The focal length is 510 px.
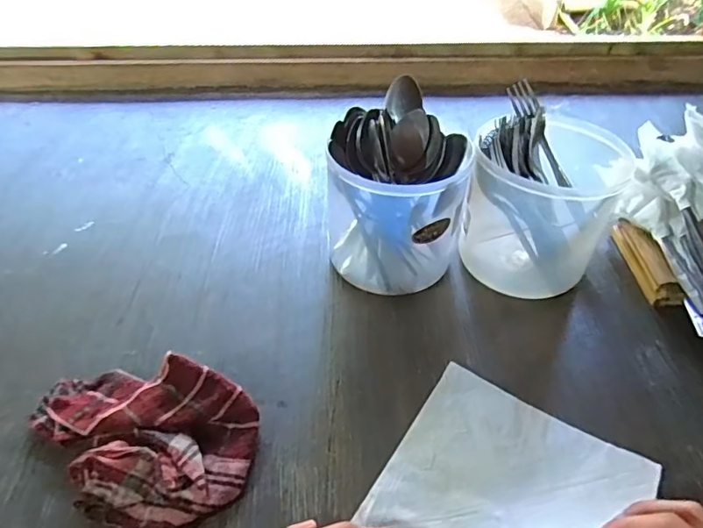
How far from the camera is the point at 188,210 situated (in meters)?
0.631

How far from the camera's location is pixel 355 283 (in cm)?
53.1

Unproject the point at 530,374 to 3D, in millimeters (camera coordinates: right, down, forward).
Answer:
(160, 98, 452)

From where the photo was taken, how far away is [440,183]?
0.437m

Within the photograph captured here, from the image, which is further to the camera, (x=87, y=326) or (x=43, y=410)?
(x=87, y=326)

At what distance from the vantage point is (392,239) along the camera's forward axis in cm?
52.0

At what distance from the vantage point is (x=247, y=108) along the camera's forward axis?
0.838 metres

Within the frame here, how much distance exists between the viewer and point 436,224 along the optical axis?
0.466 meters

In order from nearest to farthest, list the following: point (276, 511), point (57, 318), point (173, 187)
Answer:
point (276, 511)
point (57, 318)
point (173, 187)

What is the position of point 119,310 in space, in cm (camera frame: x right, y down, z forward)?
(-23.3, 4.6, 50.9)

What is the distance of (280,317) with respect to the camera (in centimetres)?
50.2

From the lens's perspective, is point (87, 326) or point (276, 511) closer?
point (276, 511)

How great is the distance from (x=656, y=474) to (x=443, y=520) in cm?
16.3

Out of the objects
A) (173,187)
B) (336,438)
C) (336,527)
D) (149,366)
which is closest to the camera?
(336,527)

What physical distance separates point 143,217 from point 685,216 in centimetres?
60.6

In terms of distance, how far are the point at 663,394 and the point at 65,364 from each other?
533 millimetres

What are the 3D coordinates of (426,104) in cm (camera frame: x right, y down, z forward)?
(13.0, -27.6, 87.7)

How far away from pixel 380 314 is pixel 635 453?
242 millimetres

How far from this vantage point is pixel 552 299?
1.697 ft

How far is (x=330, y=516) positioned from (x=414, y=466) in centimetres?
7.3

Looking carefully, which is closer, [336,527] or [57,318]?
[336,527]

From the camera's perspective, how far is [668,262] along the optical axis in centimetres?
50.5

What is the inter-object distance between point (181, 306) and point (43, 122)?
0.509 meters
